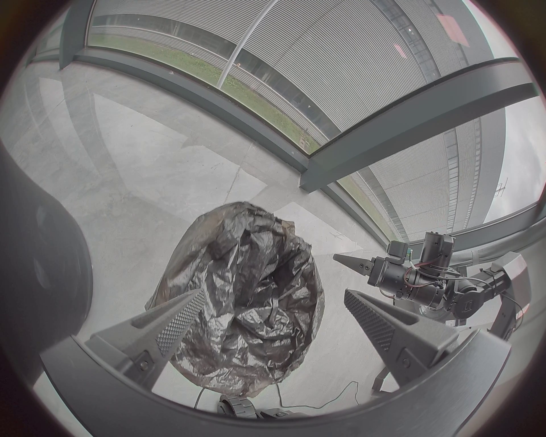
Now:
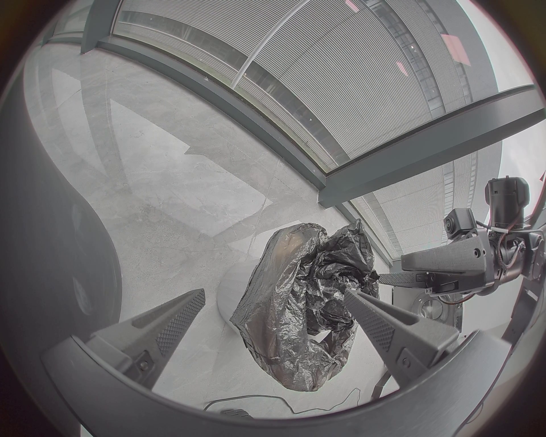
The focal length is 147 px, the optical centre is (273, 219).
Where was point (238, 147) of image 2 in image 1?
[203, 135]
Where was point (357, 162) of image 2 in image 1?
[341, 139]
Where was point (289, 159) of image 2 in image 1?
[263, 142]
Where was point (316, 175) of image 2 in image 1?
[296, 157]
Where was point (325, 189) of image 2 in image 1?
[307, 172]
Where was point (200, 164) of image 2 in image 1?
[160, 156]
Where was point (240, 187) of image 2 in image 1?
[202, 175]
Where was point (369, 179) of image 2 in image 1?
[353, 156]
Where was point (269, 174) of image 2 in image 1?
[238, 160]
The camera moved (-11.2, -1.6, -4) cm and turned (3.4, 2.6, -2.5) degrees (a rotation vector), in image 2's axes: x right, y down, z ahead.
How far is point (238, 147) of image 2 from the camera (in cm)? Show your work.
In image 1: (203, 135)
Lens distortion: too large to triangulate
Estimated depth ≈ 43.4 cm
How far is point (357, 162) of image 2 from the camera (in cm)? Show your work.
In image 1: (341, 139)
Lens distortion: too large to triangulate
Estimated depth ≈ 54.0 cm
